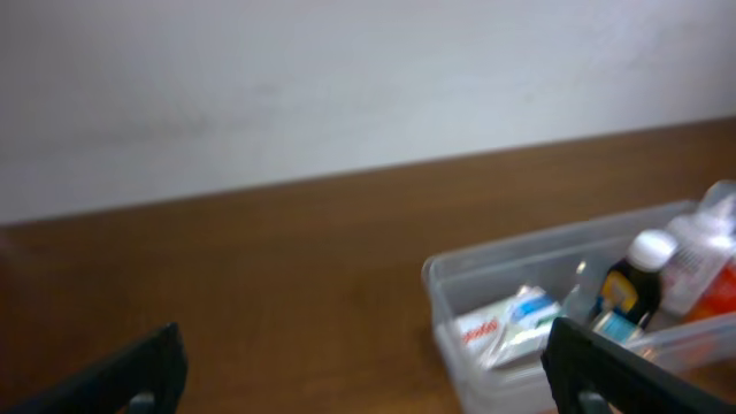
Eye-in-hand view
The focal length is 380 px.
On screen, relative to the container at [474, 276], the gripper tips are lower.
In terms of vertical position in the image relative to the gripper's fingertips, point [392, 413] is further down.
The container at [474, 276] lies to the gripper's right.
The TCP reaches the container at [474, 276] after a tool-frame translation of 4.4 inches right, 6.5 inches down and 9.8 inches forward.
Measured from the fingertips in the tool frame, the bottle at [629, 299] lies 10.1 inches right, 6.6 inches down and 8.5 inches forward.
